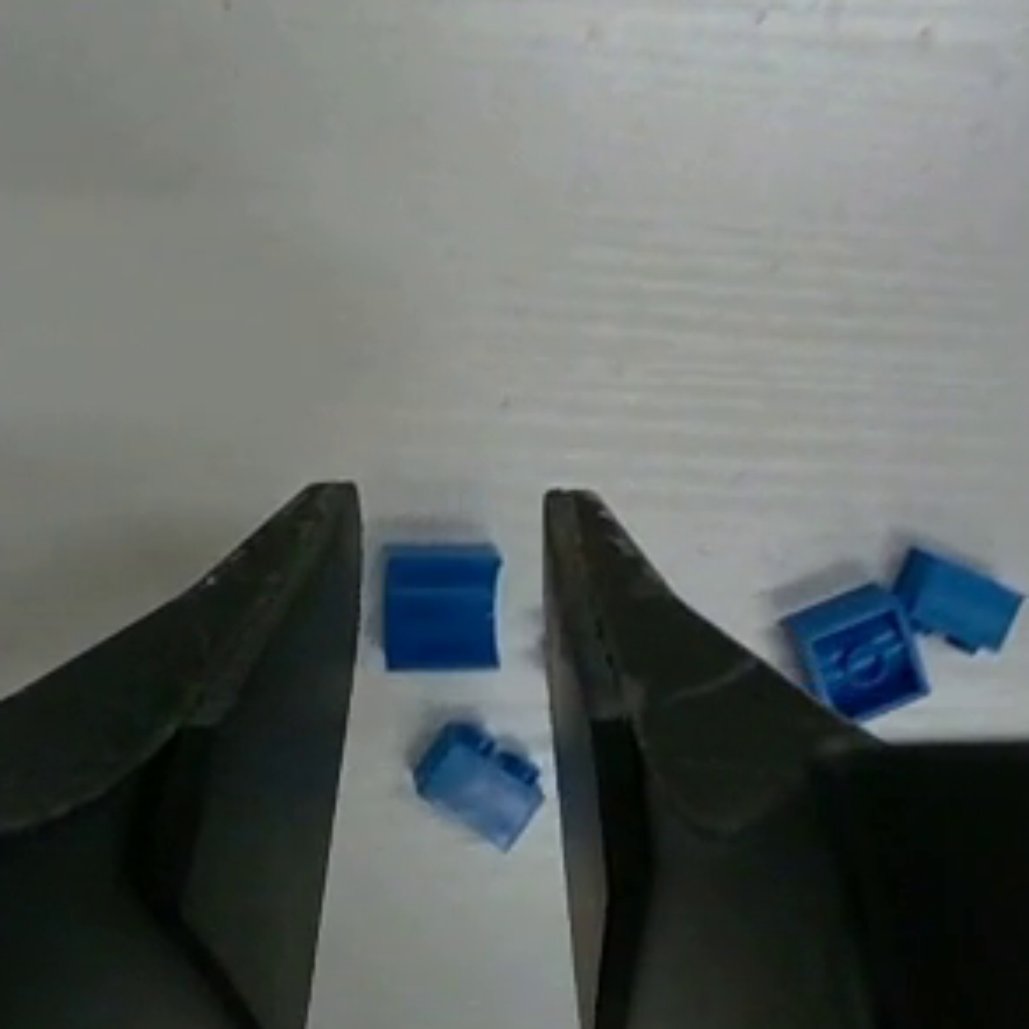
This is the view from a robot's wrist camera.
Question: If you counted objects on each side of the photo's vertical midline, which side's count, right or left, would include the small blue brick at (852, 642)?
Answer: right

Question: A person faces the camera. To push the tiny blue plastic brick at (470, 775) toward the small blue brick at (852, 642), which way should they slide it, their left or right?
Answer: left

